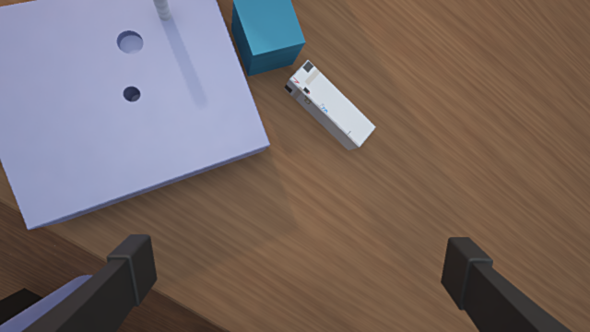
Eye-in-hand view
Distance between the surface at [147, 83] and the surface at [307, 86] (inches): 3.4 in
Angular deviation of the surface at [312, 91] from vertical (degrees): 89°
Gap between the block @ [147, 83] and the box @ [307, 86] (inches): 1.1 in
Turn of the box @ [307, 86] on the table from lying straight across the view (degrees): 41°
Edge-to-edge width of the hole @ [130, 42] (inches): 0.5 in
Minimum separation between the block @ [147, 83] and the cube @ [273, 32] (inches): 0.3 in
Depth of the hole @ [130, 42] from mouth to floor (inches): 0.2 in
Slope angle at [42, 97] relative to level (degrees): 0°
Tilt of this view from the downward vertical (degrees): 15°
